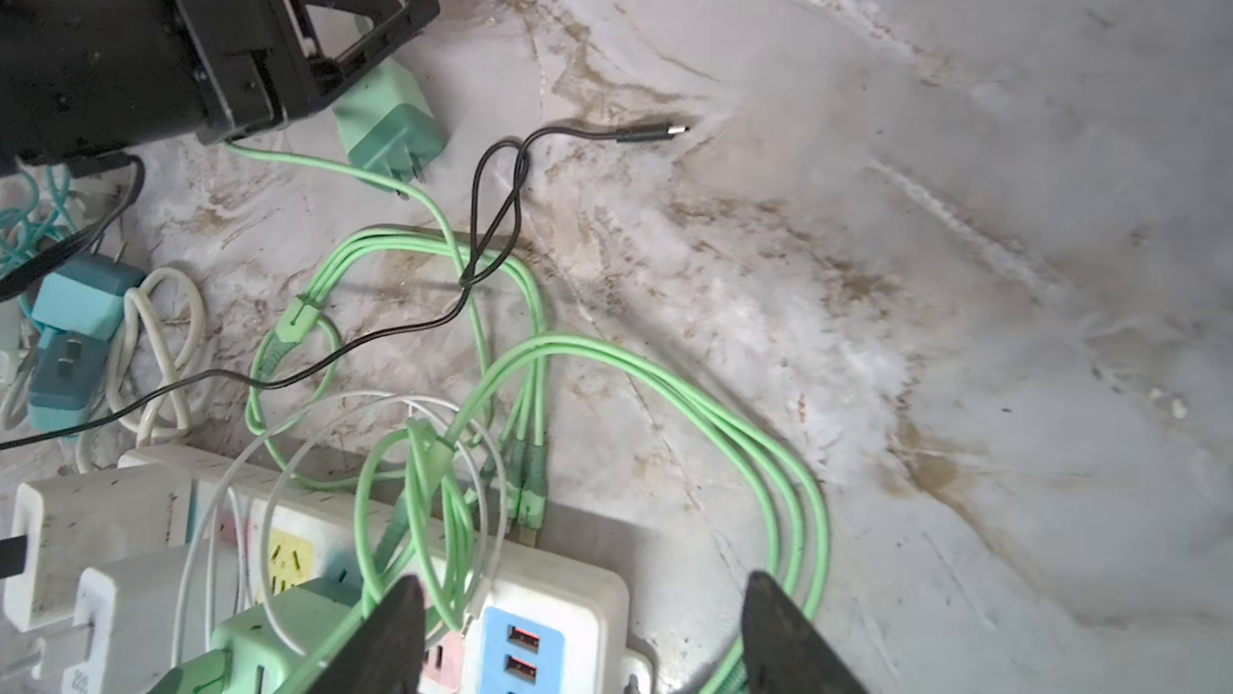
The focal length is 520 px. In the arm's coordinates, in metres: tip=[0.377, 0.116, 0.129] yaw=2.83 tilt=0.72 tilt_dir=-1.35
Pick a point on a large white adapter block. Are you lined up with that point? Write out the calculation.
Large white adapter block: at (92, 519)
Going straight down, the gripper lands at: (706, 491)
Gap right in the image ≈ -0.258 m
Gap up in the image ≈ -0.021 m
Image right, in the arm's axes = (cos(yaw), sin(yaw)) = (cos(2.83), sin(2.83)) = (-0.952, 0.307)
Image up, in the arm's axes = (-sin(yaw), cos(yaw)) = (-0.307, -0.952)
Move = gap right × image right + gap up × image up = -0.258 × (-0.952, 0.307) + (-0.021) × (-0.307, -0.952) = (0.252, -0.059) m
Target = tip + move = (0.377, 0.116) + (0.252, -0.059) = (0.629, 0.057) m
Length of the move = √(0.252² + (-0.059)²) = 0.259 m
Lined up (within 0.02 m)? 0.259 ≥ 0.02, so no
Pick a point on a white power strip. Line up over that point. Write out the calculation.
White power strip: at (525, 690)
Going straight down, the gripper lands at: (706, 491)
Gap right in the image ≈ -0.061 m
Gap up in the image ≈ -0.065 m
Image right, in the arm's axes = (cos(yaw), sin(yaw)) = (cos(2.83), sin(2.83)) = (-0.952, 0.307)
Image up, in the arm's axes = (-sin(yaw), cos(yaw)) = (-0.307, -0.952)
Move = gap right × image right + gap up × image up = -0.061 × (-0.952, 0.307) + (-0.065) × (-0.307, -0.952) = (0.078, 0.043) m
Target = tip + move = (0.377, 0.116) + (0.078, 0.043) = (0.455, 0.159) m
Length of the move = √(0.078² + 0.043²) = 0.089 m
Already lined up (within 0.02 m)? 0.089 ≥ 0.02, so no
